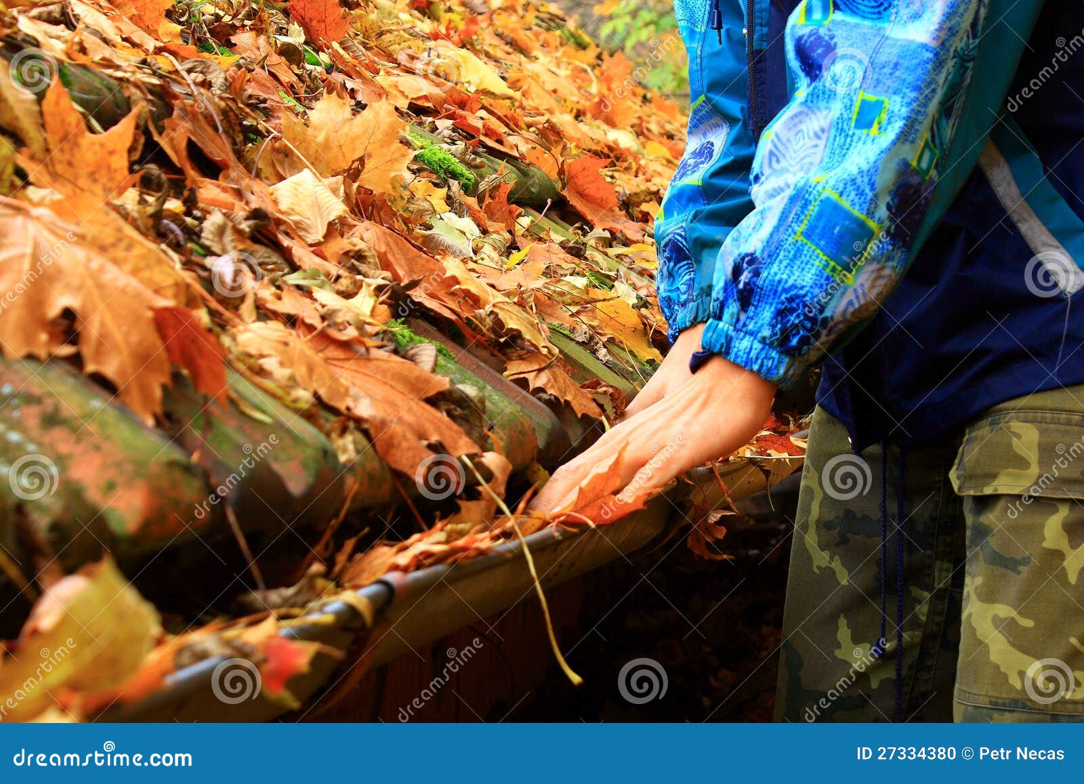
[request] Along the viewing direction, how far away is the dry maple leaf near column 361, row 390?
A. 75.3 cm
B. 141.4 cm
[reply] A
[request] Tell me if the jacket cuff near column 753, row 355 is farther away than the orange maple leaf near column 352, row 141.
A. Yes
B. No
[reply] B
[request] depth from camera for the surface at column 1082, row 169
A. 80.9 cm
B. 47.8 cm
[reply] A
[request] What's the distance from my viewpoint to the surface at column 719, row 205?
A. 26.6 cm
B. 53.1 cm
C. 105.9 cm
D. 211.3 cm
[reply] C
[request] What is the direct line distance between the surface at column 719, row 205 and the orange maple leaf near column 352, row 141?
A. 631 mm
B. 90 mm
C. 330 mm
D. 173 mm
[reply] C
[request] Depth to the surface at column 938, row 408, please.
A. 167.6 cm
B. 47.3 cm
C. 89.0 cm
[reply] C
